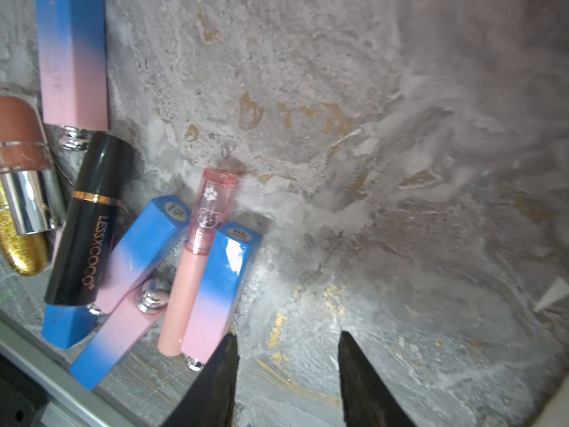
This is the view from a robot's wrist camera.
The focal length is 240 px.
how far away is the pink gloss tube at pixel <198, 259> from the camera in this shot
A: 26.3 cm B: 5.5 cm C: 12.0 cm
C: 12.0 cm
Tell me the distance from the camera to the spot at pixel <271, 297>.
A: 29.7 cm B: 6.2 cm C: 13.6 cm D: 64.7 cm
C: 13.6 cm
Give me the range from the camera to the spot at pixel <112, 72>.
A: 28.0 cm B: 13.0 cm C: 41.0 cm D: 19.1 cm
B: 13.0 cm
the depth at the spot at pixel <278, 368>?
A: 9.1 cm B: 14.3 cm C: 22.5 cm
B: 14.3 cm
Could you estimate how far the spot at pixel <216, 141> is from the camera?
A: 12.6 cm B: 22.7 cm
A: 12.6 cm
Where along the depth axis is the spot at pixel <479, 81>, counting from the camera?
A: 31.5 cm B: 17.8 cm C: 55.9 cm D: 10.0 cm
D: 10.0 cm
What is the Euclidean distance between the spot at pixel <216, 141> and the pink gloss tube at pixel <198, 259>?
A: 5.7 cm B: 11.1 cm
A: 5.7 cm
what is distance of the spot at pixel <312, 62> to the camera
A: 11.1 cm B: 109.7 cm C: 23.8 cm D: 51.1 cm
A: 11.1 cm
